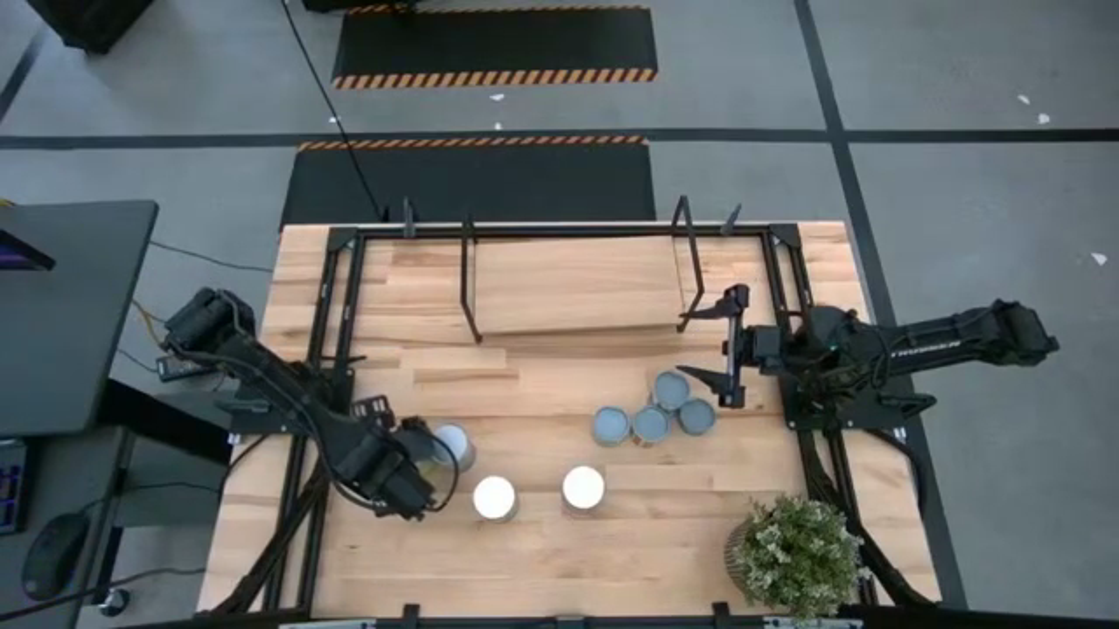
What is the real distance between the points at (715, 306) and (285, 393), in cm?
58.5
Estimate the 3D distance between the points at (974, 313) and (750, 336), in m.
0.304
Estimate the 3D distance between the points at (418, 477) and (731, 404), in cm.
44.4
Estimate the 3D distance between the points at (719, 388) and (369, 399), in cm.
53.0
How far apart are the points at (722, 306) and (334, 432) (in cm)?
55.0
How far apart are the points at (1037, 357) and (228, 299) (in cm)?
107.5
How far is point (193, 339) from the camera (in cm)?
66.5
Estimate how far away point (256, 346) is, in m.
0.649
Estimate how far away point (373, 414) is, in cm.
86.1
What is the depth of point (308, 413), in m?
0.667
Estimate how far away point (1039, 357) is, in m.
0.768
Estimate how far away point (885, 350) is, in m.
0.800
